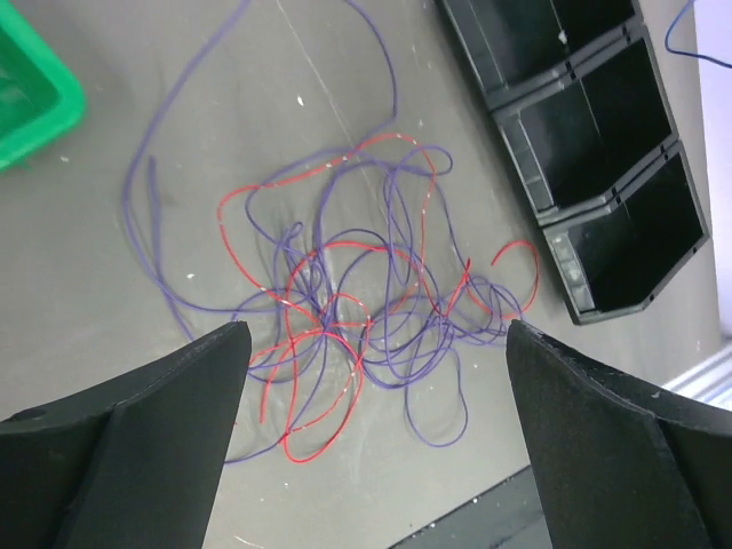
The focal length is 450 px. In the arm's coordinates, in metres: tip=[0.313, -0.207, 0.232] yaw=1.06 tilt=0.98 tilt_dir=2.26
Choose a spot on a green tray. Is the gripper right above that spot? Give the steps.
Green tray: at (41, 96)
Going straight down, the gripper lands at: (244, 303)
Offset right in the image ≈ -0.124 m
Offset up in the image ≈ 0.127 m
Image right, in the arm's axes = (cos(yaw), sin(yaw)) = (cos(1.06), sin(1.06)) = (0.489, 0.872)
Image up, in the arm's axes = (-sin(yaw), cos(yaw)) = (-0.872, 0.489)
Move = offset right · image right + offset up · image up = -0.124 · (0.489, 0.872) + 0.127 · (-0.872, 0.489) = (-0.171, -0.046) m
Target = tip + move = (0.313, -0.207) + (-0.171, -0.046) = (0.142, -0.253) m
Length of the move = √((-0.171)² + (-0.046)²) = 0.177 m
Lined up (within 0.02 m)? 0.177 ≥ 0.02, so no
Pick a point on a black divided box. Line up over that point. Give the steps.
Black divided box: at (565, 74)
Going straight down, the gripper lands at: (244, 303)
Offset right in the image ≈ 0.248 m
Offset up in the image ≈ 0.190 m
Image right, in the arm's axes = (cos(yaw), sin(yaw)) = (cos(1.06), sin(1.06)) = (0.489, 0.872)
Image up, in the arm's axes = (-sin(yaw), cos(yaw)) = (-0.872, 0.489)
Move = offset right · image right + offset up · image up = 0.248 · (0.489, 0.872) + 0.190 · (-0.872, 0.489) = (-0.044, 0.309) m
Target = tip + move = (0.313, -0.207) + (-0.044, 0.309) = (0.269, 0.102) m
Length of the move = √((-0.044)² + 0.309²) = 0.312 m
Already lined up (within 0.02 m)? 0.312 ≥ 0.02, so no
